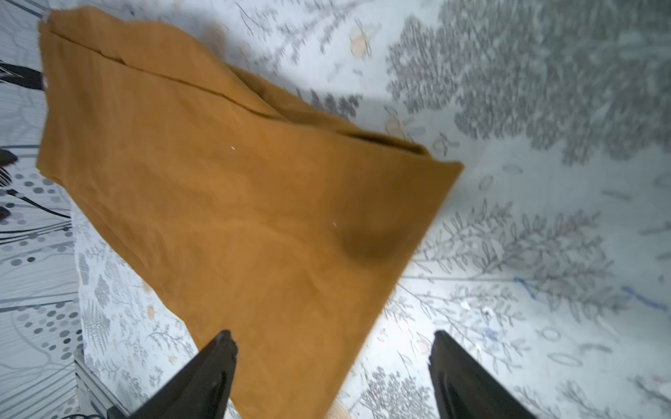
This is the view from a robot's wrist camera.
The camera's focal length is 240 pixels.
Input: Determine whether the point at x=290, y=368 is positioned at a distance of less than 7 cm from the camera.
[A] Yes
[B] No
Output: B
Input: Determine whether the point at x=441, y=36 is positioned at a distance of less than 10 cm from the camera.
[A] Yes
[B] No
Output: B
Input: Determine whether the point at x=543, y=19 is positioned at a distance of less than 6 cm from the camera.
[A] No
[B] Yes
Output: A
Input: Determine whether the point at x=167, y=54 is positioned at a distance of less than 40 cm from the camera.
[A] Yes
[B] No
Output: A
Input: Determine whether the point at x=148, y=17 is positioned at a distance of less than 70 cm from the camera.
[A] No
[B] Yes
Output: B
Input: Determine whether the point at x=599, y=37 is positioned at a distance of less than 6.3 cm from the camera.
[A] Yes
[B] No
Output: B
Input: What distance is the point at x=588, y=132 from the camera at?
[A] 21.5 cm
[B] 10.0 cm
Output: B
